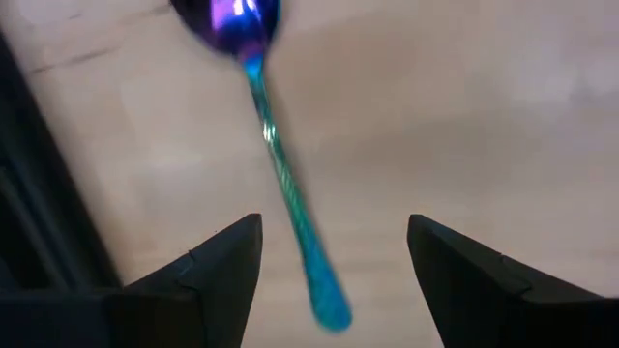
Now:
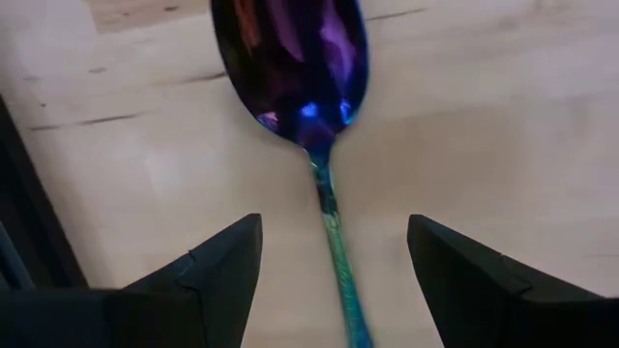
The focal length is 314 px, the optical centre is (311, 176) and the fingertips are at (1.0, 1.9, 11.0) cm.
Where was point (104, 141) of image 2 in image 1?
[89, 77]
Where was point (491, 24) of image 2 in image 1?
out of view
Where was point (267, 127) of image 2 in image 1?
[207, 43]
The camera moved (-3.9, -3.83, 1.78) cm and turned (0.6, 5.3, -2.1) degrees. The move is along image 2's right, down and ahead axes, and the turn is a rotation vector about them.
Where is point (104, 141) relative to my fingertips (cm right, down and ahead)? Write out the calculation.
In image 1: (89, 77)
Lens distortion: small
Corrected for the turn = (89, 77) rotated by (-0.6, -5.3, 2.1) degrees = (47, 64)
Shift in y = 64 − 141 = -77 px
Pixels from centre = 64 − 176 = -112 px
Depth = (focal length × move down − pixels from centre × move ahead) / shift = (314 × (-3.83) − (-112) × 1.78) / (-77) = (-1202.62 − (-199.36)) / (-77) = -1003.26 / (-77) = 13.0 cm
Right of the camera = (x − centre x) × depth / focal length = (104 − 311) × 13.0 / 314 = -8.6 cm
Down from the camera = (y − centre y) × depth / focal length = (141 − 176) × 13.0 / 314 = -1.4 cm
From the fingertips = (right, down, depth) − fingertips = (-8.6, -1.4, 13.0) − (1.0, 1.9, 11.0) = (-9.6, -3.3, 2.0) cm
If I closed now, would that point be between the fingertips? no
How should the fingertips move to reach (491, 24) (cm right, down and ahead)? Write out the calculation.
In image 1: out of view, so can't triangulate
Depth ≈ 10.0 cm
Right of the camera = (x − centre x) × depth / focal length = (491 − 311) × 10.0 / 314 = 5.7 cm
Down from the camera = (y − centre y) × depth / focal length = (24 − 176) × 10.0 / 314 = -4.8 cm
From the fingertips = (right, down, depth) − fingertips = (5.7, -4.8, 10.0) − (1.0, 1.9, 11.0) = (4.7, -6.7, -1.0) cm
If I closed now, would that point be between the fingertips? no
